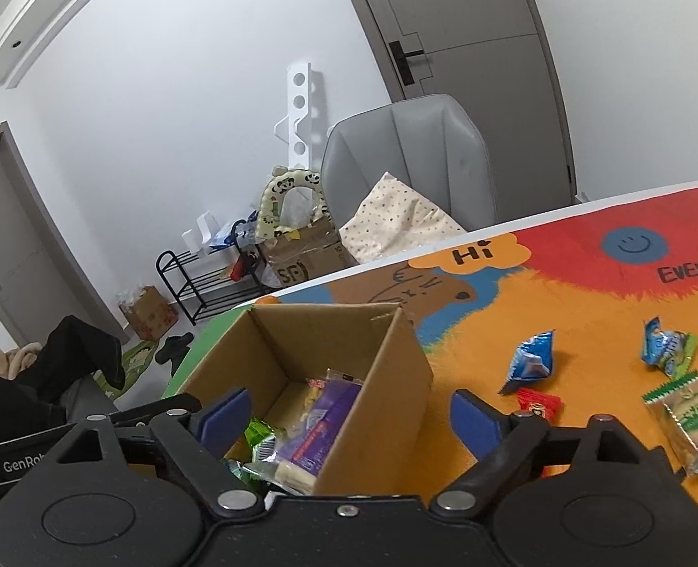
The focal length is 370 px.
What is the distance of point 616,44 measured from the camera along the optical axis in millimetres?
846

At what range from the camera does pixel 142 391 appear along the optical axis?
190.9 cm

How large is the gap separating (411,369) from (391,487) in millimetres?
85

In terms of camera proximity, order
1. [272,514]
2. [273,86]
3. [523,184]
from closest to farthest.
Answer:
1. [272,514]
2. [273,86]
3. [523,184]

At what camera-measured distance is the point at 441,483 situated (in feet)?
0.773

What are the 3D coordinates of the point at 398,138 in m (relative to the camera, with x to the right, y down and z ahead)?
(0.140, -0.418, 1.011)

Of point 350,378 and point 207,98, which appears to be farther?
point 207,98

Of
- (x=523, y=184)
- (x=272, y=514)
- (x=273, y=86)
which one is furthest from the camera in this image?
(x=523, y=184)

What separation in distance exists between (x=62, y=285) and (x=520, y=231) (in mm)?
2887

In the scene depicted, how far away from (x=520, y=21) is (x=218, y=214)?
1.995m

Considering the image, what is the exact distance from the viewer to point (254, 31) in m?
1.544

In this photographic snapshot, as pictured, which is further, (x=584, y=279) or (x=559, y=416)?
(x=584, y=279)

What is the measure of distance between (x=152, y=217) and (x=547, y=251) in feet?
7.632

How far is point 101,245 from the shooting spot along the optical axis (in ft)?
7.473

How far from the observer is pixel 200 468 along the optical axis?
0.209 ft

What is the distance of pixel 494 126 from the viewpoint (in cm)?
170.8

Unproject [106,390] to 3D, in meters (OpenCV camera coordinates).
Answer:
(-1.513, 0.646, 1.903)

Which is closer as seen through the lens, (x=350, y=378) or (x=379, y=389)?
(x=379, y=389)

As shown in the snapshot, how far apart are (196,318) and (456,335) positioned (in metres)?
2.344

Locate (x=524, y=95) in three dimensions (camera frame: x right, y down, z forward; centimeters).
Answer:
(89.6, -97.8, 158.8)

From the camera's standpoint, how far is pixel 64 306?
213.6cm

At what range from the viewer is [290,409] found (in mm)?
344

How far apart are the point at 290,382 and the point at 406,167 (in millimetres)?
818
